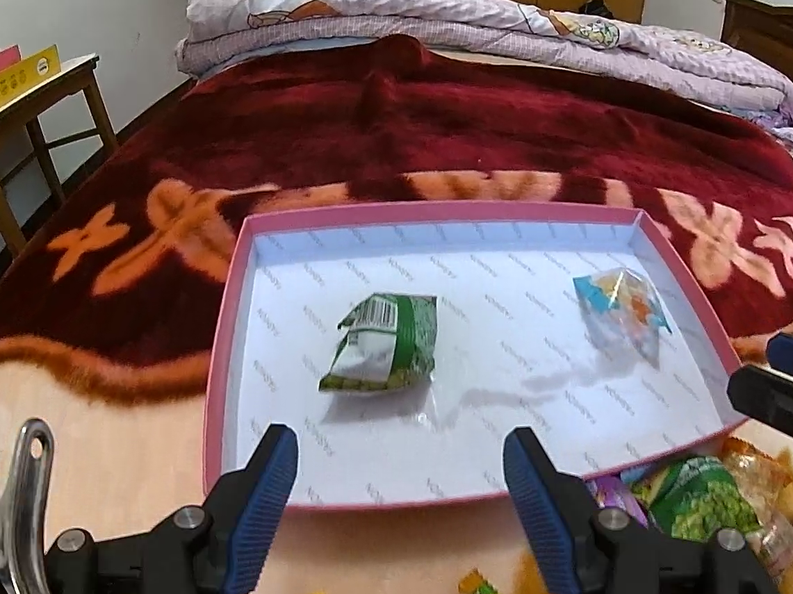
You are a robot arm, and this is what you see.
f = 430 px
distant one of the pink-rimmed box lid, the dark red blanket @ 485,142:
the dark red blanket
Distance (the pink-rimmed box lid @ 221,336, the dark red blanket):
0.344m
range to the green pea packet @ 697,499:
0.136m
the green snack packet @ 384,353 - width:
0.045m
